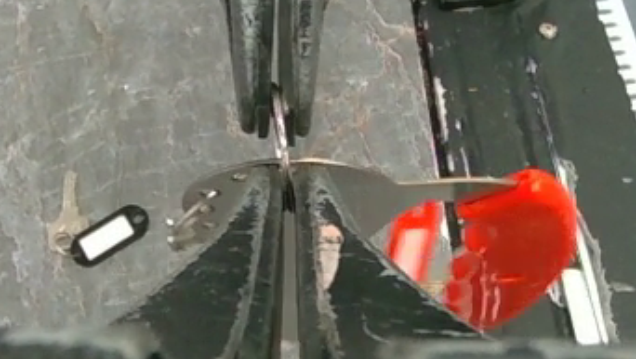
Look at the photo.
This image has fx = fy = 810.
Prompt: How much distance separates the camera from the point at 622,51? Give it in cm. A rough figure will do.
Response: About 50 cm.

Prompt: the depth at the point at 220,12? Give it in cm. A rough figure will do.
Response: About 55 cm.

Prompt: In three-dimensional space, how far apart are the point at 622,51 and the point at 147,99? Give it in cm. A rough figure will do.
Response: About 30 cm.

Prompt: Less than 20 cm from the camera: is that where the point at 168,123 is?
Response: No.

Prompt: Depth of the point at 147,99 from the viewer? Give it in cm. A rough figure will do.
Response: About 52 cm.

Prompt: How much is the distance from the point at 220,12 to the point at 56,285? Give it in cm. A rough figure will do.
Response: About 21 cm.

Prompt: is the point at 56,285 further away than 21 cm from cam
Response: Yes.

